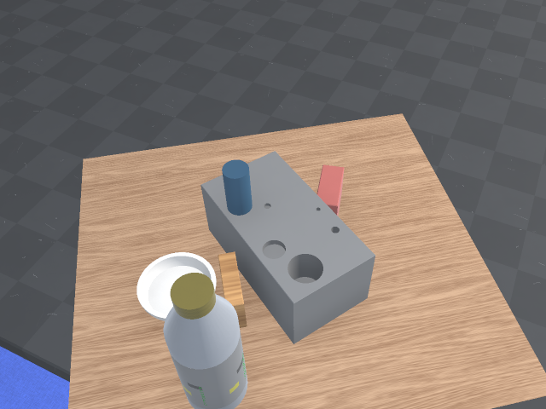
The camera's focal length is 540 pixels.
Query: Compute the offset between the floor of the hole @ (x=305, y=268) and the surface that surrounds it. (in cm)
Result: 4cm
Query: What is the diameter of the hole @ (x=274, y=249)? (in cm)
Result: 2cm
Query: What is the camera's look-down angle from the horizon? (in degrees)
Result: 48 deg
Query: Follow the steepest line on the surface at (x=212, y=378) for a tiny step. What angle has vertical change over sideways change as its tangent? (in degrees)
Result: 90 deg
